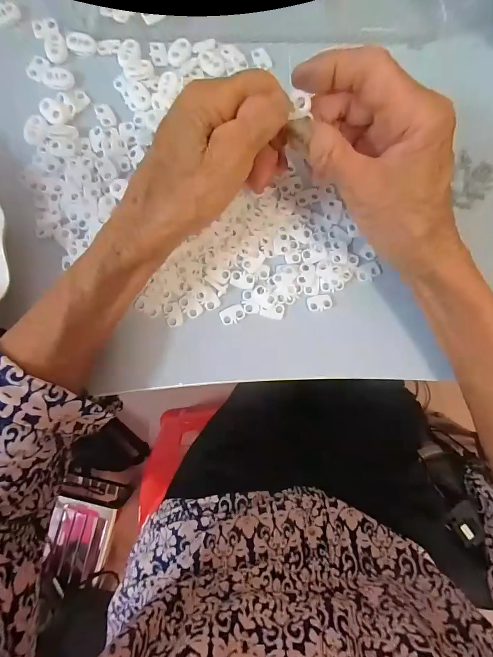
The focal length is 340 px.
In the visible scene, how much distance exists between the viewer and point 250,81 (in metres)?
0.188

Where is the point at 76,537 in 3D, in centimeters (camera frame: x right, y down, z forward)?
(-36.8, 45.3, 73.0)

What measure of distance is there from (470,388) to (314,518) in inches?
7.34

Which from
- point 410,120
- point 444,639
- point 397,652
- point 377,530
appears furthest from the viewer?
point 377,530

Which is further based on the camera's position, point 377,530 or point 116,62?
point 377,530

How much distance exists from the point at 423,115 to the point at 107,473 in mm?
1055

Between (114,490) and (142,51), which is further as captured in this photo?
(114,490)

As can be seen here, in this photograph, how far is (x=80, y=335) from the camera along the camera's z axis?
19.6 centimetres

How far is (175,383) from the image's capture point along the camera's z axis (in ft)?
0.820

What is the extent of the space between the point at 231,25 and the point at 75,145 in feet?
0.521

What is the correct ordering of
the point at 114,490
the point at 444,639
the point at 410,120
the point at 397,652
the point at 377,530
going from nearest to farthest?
the point at 410,120, the point at 397,652, the point at 444,639, the point at 377,530, the point at 114,490

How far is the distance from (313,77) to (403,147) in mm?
63

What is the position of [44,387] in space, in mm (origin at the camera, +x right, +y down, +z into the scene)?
(-116, 34, 195)

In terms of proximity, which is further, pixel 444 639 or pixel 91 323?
pixel 444 639

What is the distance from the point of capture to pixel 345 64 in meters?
0.185

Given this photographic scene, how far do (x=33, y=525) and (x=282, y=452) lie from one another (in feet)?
0.852

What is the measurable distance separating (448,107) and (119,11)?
0.247 metres

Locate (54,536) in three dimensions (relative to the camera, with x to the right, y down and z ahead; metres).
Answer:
(-0.410, 0.445, 0.719)

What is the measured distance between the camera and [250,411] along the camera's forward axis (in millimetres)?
415

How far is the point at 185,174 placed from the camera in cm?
17.3

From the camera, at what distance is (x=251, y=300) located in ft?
0.844

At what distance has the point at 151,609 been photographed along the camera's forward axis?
0.778 feet

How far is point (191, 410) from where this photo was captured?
938mm
